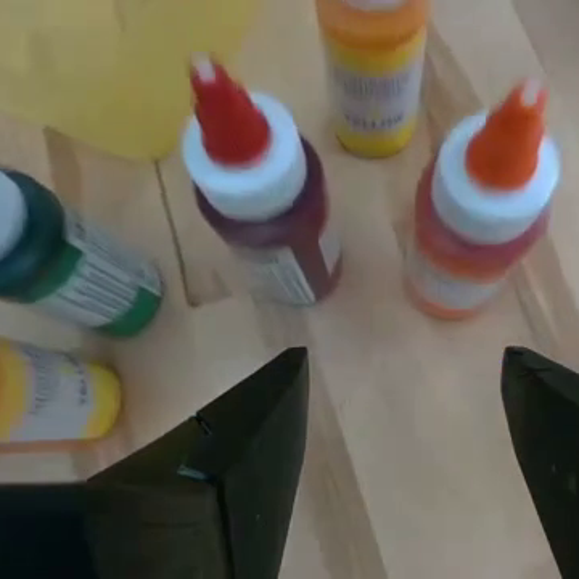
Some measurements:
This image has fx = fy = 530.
### To slide the orange-tipped seen at (483,211) until it touches the red-tipped seen at (259,193), which way, left or right, must the orange-tipped seen at (483,211) be pushed as seen in the image?
A) right
B) left
B

### If the photo were cut vertically halfway between the red-tipped seen at (259,193) and the orange-tipped seen at (483,211), would the red-tipped seen at (259,193) be on the left or right piece?
A) right
B) left
B

